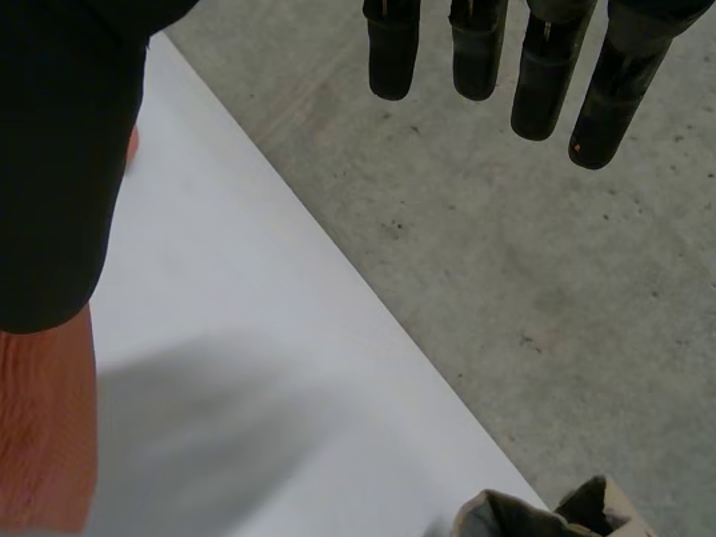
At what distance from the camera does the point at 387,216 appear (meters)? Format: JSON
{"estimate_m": 0.650}

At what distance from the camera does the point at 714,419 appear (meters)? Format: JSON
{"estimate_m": 0.551}

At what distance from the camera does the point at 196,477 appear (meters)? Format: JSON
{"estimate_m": 0.229}

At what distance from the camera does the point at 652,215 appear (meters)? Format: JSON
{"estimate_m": 0.560}

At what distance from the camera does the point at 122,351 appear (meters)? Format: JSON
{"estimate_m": 0.246}

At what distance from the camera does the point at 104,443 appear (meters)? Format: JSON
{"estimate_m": 0.205}

